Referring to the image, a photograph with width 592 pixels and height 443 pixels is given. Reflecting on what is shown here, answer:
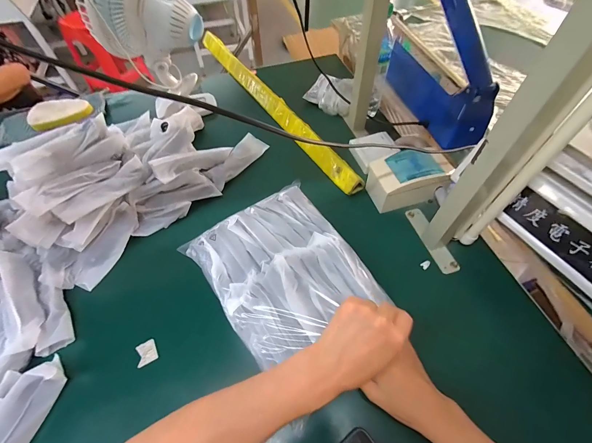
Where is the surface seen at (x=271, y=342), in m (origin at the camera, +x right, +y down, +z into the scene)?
(-0.029, 0.143, 0.334)

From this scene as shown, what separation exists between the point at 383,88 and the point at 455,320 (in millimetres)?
563

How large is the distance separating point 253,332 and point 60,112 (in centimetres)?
73.7

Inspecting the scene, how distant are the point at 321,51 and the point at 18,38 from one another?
2027 mm

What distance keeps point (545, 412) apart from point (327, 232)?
0.475 meters

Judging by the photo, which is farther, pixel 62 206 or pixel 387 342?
pixel 62 206

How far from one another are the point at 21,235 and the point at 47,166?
11.3cm

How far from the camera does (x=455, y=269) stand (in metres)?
0.457

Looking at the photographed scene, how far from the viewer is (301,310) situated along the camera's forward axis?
14.28 inches

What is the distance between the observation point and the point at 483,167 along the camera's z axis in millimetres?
331

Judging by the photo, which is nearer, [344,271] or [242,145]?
[344,271]

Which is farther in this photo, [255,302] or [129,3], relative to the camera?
[129,3]

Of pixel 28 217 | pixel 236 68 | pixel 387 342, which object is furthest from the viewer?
pixel 236 68

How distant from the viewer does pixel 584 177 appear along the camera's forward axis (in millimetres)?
335

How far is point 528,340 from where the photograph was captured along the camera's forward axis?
1.713 feet

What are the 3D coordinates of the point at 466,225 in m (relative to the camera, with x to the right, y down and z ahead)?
(0.266, 0.007, 0.442)

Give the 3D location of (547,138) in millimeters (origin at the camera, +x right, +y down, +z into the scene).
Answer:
(267, -89, 300)

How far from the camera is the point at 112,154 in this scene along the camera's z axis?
0.506m

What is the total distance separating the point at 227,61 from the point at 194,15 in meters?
0.282

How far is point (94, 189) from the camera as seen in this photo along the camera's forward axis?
18.54 inches

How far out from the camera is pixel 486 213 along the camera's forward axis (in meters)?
0.408

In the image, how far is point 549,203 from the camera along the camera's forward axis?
0.364 m

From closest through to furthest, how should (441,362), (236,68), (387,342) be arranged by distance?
(387,342), (441,362), (236,68)
